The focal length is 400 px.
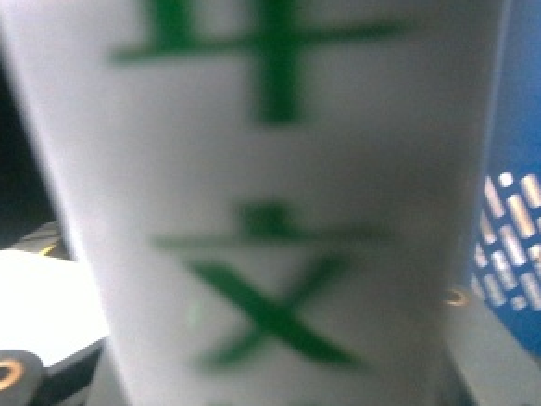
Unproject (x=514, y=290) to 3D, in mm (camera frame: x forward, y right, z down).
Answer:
(249, 143, 52)

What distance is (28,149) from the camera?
126.6 centimetres

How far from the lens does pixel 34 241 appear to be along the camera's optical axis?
1.336m

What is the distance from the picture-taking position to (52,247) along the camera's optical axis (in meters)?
1.429

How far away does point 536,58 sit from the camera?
0.190m

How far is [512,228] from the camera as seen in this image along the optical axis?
9.13 inches

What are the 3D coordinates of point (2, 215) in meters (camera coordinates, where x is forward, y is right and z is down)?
(1.193, -0.840, 0.041)

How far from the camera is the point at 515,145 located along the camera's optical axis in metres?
0.210

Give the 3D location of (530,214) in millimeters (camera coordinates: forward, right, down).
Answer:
(226, 138, 6)

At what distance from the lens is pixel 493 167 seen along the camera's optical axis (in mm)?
218

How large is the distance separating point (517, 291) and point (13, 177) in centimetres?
137.7

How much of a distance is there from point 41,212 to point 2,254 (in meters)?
1.056

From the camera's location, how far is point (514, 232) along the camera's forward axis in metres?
0.233

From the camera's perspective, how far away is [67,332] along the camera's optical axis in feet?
1.028
